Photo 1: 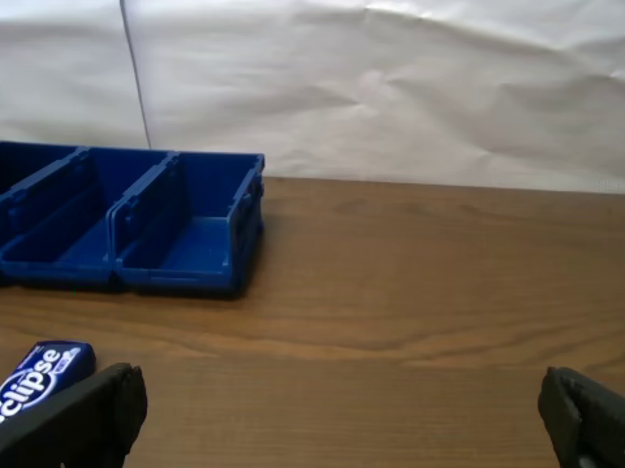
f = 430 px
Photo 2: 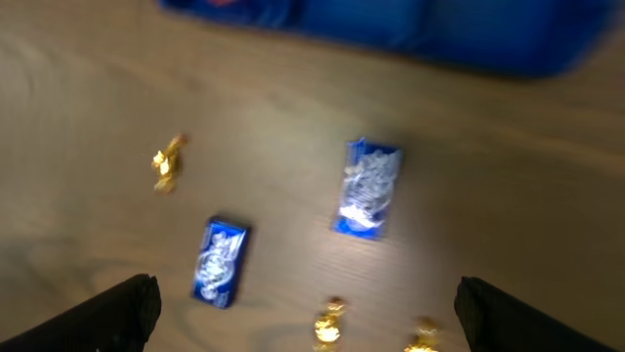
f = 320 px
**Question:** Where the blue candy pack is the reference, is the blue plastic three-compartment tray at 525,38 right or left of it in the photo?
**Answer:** right

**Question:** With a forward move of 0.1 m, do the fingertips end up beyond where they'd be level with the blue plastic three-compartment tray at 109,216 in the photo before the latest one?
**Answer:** no

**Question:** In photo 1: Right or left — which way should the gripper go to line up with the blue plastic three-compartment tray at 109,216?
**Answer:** left

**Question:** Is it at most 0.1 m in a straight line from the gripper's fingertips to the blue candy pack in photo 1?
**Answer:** no

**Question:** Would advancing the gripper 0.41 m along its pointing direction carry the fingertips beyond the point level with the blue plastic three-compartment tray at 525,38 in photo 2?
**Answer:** yes

